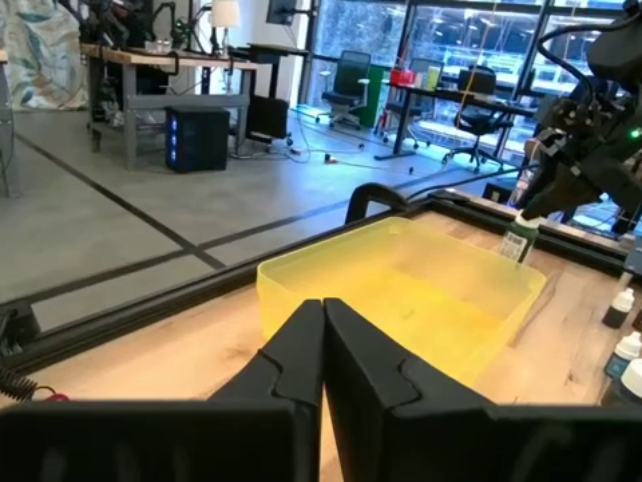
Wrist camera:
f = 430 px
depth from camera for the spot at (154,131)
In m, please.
about 4.25 m
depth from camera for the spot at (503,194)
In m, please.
about 2.30 m
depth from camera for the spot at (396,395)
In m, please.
about 0.06 m
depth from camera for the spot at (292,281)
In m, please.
about 0.43 m
